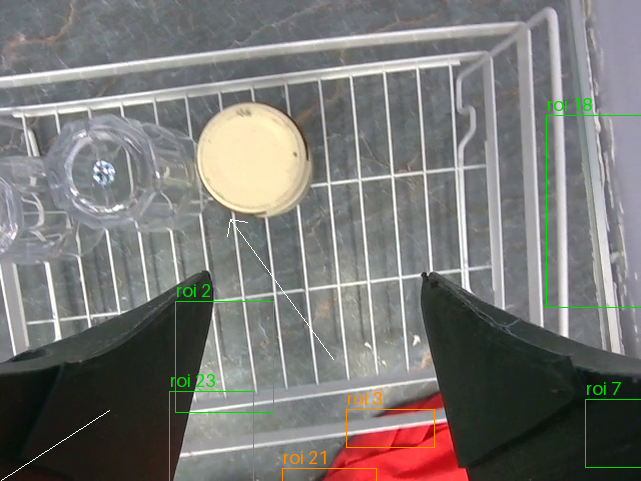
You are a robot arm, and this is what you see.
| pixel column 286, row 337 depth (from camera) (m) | 0.377 |
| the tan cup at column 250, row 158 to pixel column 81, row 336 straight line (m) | 0.159 |
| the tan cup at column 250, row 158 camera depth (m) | 0.230 |
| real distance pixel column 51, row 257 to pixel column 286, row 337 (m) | 0.205 |
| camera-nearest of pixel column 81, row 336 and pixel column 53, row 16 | pixel column 81, row 336 |
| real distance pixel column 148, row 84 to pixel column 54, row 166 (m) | 0.157 |
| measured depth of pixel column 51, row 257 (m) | 0.277 |
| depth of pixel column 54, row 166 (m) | 0.226 |
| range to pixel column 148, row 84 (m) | 0.349 |
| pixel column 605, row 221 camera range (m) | 0.412 |
